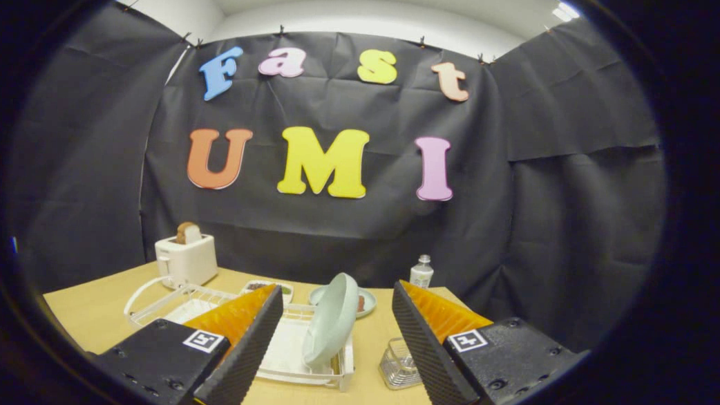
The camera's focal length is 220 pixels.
Would you say pixel (339, 39) is behind the dish rack at (294, 358), depth-wise, from the camera's view? Yes or no?
Answer: Yes
What's the distance to pixel (252, 147) from the camera position (millimetres)?
Answer: 825 millimetres
In terms of distance from the camera, does pixel (414, 199) exceed pixel (242, 304)? Yes or no?
Answer: Yes
distance from camera to pixel (397, 250) (millimetres)?
Answer: 897 millimetres
distance from pixel (414, 199) to the dish rack at (294, 358) (millimetres)?
Answer: 771 millimetres
How far off is pixel (191, 92) from whoever took this picture (millimetres)?
Answer: 744 millimetres
Estimate how far from the lens pixel (206, 88) is. Use millimetres.
Answer: 764 millimetres
Pixel (252, 147) and pixel (397, 250): distance (millimetres)?
Answer: 780 millimetres
